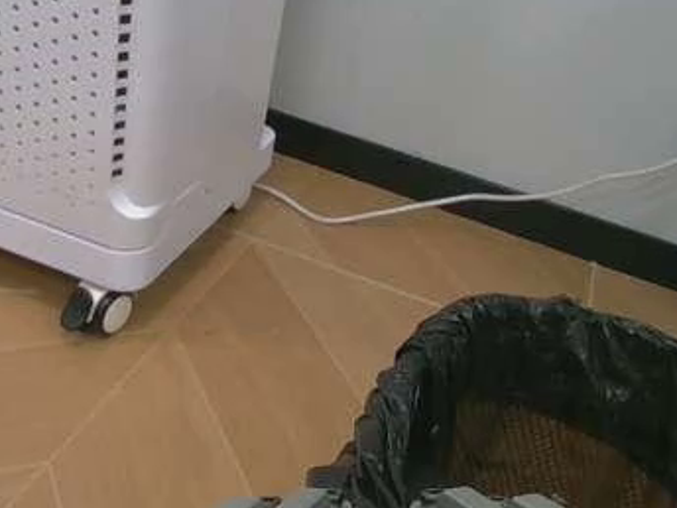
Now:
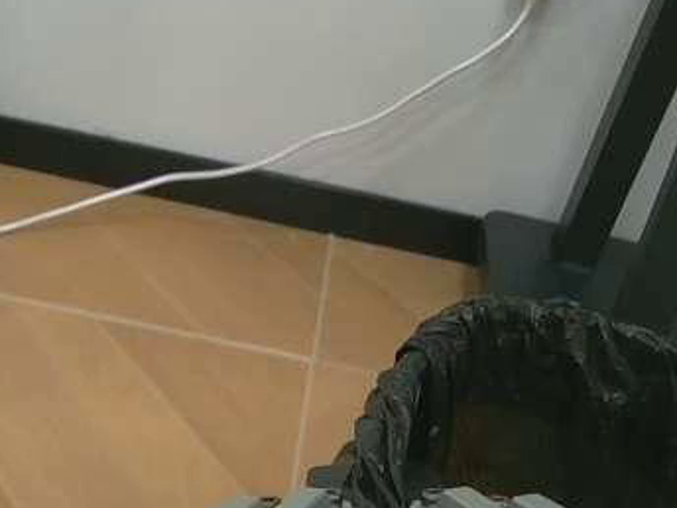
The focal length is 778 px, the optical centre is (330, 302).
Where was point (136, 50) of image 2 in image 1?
[461, 91]
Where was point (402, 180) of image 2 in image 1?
[668, 223]
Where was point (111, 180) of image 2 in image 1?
[416, 194]
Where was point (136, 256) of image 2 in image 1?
[439, 257]
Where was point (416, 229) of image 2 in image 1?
[673, 267]
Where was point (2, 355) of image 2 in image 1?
[351, 315]
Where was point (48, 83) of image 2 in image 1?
[382, 111]
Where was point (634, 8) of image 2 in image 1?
out of view
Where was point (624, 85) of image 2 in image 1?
out of view
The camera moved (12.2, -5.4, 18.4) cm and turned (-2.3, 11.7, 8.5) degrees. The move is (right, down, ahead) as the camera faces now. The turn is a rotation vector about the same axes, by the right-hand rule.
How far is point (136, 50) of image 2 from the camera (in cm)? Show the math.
Same point in image 1: (461, 91)
Lens distortion: small
Without the rotation = (461, 91) rotated by (2.3, -11.7, -8.5) degrees = (267, 54)
Parallax in x = 267 − 136 = 131 px
Pixels from centre = 267 − 330 = -63 px
Depth = (focal length × move right − pixels from centre × move ahead) ÷ parallax = (778 × 12.2 − (-63) × 18.4) ÷ 131 = (9491.6 − (-1159.2)) ÷ 131 = 10650.8 ÷ 131 = 81.3 cm
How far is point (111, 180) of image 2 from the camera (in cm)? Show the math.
Same point in image 1: (416, 194)
Lens distortion: small
Without the rotation = (416, 194) rotated by (2.3, -11.7, -8.5) degrees = (238, 162)
Parallax in x = 238 − 111 = 127 px
Pixels from centre = 238 − 330 = -92 px
Depth = (focal length × move right − pixels from centre × move ahead) ÷ parallax = (778 × 12.2 − (-92) × 18.4) ÷ 127 = (9491.6 − (-1692.8)) ÷ 127 = 11184.4 ÷ 127 = 88.1 cm
